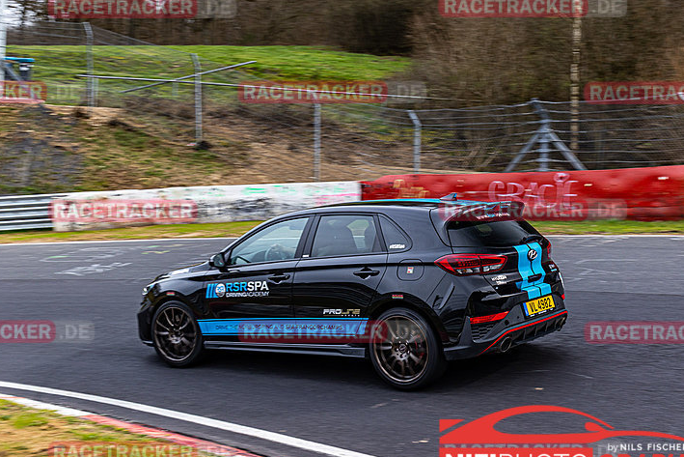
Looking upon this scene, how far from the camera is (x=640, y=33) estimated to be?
2057 cm

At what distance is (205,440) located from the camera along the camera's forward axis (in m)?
5.30

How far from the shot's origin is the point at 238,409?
6086 millimetres

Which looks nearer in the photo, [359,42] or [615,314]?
[615,314]

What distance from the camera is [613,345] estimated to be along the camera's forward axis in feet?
24.0

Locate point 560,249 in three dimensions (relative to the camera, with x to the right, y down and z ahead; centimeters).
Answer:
(382, 37, 1303)

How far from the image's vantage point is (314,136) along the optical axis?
2323 cm

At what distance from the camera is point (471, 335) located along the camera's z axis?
19.5ft

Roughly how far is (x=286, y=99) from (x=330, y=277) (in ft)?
67.1

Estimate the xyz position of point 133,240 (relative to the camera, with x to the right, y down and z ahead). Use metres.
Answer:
(-4.86, 0.27, 17.24)

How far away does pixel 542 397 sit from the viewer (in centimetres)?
588

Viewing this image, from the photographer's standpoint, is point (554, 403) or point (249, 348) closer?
point (554, 403)

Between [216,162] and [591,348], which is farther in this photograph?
[216,162]

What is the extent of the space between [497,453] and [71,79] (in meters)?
26.5

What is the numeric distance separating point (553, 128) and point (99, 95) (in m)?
16.4

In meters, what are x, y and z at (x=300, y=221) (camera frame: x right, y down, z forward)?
(-0.40, -0.06, 7.07)

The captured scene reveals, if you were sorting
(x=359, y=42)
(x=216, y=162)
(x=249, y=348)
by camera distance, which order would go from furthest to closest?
(x=359, y=42)
(x=216, y=162)
(x=249, y=348)

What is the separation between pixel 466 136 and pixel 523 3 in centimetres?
496

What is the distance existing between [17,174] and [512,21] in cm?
1596

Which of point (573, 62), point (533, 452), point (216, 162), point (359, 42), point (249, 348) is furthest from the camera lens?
point (359, 42)

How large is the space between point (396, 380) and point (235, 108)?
22.0 metres

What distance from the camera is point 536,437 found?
16.7 feet

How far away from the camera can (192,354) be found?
24.6 feet
